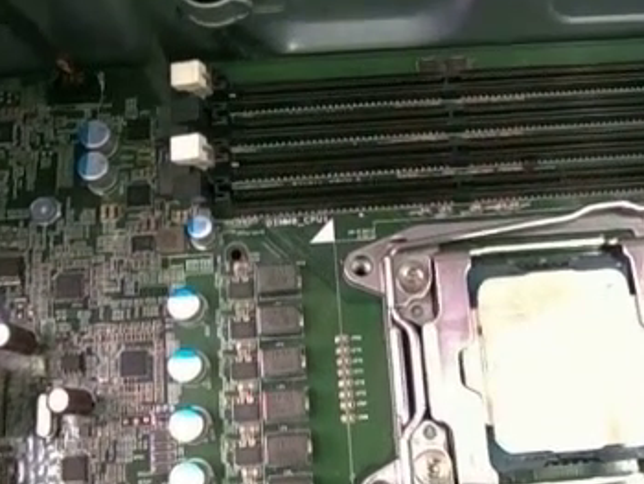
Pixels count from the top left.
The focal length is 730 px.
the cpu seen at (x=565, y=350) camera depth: 7.0in
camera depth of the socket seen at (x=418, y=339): 7.2in
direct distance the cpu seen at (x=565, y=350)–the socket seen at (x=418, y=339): 1.4in
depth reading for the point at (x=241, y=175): 7.7in
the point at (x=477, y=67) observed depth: 8.1in
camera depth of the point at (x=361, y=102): 8.0in
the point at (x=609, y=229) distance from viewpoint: 7.5in
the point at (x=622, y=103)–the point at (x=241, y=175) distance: 4.2in
